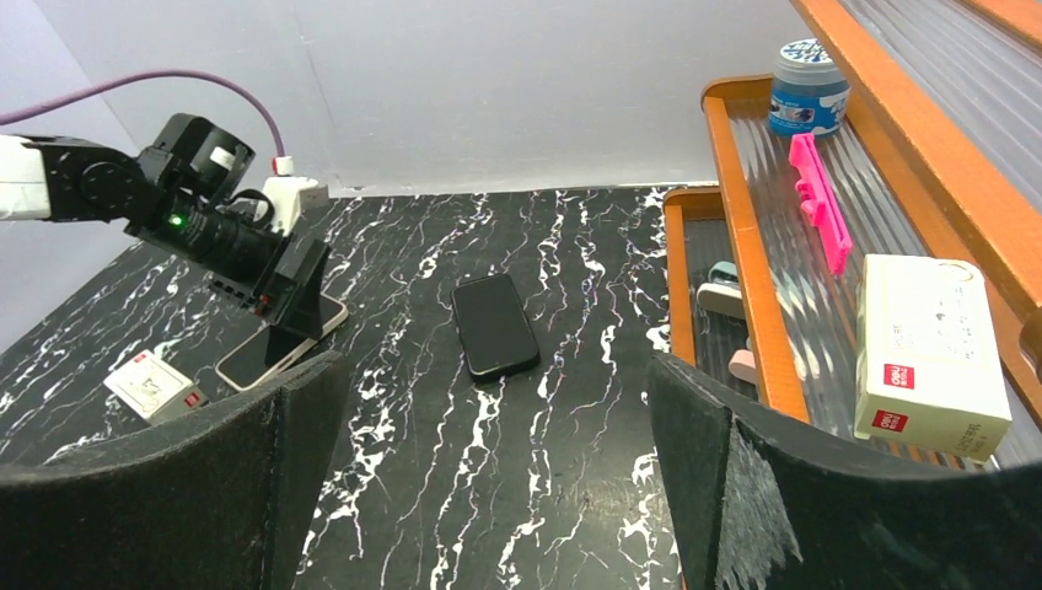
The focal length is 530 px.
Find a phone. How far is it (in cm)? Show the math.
Position in the image: (497, 338)
Edges: (460, 338), (526, 316)
Size in the image = √((526 - 460)² + (338 - 316)²) = 70 px
Physical size ≈ 7.6 cm
Distance = focal length · physical size / size in the image = 530 · 7.6 / 70 = 57.5 cm
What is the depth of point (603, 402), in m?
0.495
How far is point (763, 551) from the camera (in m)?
0.080
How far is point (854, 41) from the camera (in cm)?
28.8
